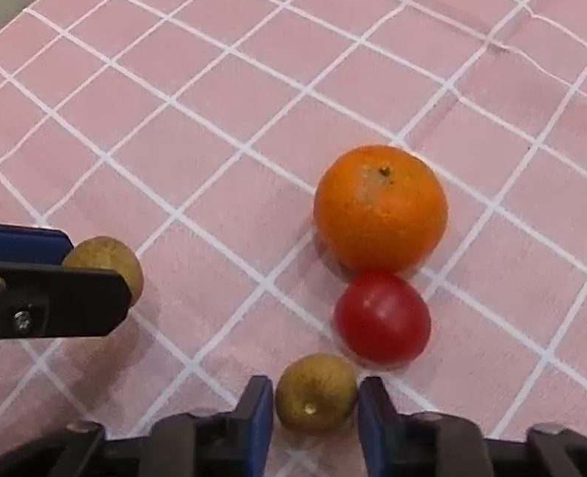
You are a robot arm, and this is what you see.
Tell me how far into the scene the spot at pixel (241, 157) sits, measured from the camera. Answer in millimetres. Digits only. 219
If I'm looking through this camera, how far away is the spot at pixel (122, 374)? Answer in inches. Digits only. 7.2
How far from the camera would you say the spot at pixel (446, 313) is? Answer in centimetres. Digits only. 18.4
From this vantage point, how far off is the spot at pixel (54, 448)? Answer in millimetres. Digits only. 82
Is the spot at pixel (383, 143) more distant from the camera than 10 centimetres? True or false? True.
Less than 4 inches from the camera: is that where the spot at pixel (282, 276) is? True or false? False.
